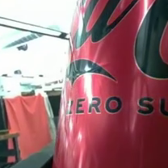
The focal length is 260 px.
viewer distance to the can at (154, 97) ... 6.5 centimeters
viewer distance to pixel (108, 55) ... 7.2 centimeters
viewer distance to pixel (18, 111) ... 539.3 centimeters
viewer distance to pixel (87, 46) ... 7.7 centimeters
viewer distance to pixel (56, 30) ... 430.4 centimeters
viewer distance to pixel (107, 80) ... 7.1 centimeters
